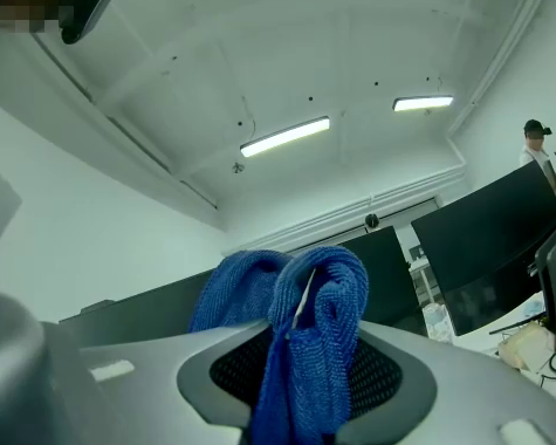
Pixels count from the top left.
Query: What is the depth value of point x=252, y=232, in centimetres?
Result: The camera is 334.5cm from point x=252, y=232.
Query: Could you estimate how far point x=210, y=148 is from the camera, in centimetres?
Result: It's roughly 264.4cm from the lens.
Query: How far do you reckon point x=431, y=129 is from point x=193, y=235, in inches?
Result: Around 189.3in, point to point.
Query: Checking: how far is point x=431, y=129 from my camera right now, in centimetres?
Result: 257.6cm from the camera.
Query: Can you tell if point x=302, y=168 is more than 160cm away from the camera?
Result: Yes
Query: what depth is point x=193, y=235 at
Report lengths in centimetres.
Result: It's about 252.6cm away.
